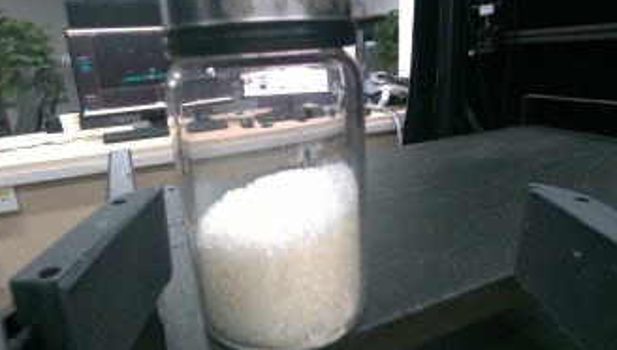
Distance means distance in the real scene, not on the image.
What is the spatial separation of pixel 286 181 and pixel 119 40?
1.743 meters

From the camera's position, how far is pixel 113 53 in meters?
1.608

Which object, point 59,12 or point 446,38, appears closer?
point 446,38

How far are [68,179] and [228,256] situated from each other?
1379mm

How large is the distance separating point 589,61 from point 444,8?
0.423 meters

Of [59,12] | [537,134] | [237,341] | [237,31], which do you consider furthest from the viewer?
[59,12]

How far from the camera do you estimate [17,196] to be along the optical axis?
4.139ft

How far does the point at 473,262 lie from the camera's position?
0.178 meters

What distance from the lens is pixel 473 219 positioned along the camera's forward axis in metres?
0.221

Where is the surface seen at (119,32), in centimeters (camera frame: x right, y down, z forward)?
(-74.3, -55.9, 160.1)

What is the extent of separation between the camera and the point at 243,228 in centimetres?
12.2

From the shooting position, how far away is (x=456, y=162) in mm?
325

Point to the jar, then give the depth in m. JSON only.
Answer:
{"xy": [264, 181], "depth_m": 0.119}

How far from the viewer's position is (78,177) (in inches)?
51.06

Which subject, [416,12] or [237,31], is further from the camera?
[416,12]

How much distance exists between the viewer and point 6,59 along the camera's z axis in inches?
144.64

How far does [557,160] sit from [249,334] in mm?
283

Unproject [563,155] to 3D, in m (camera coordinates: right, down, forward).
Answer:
(0.204, -0.016, 0.324)
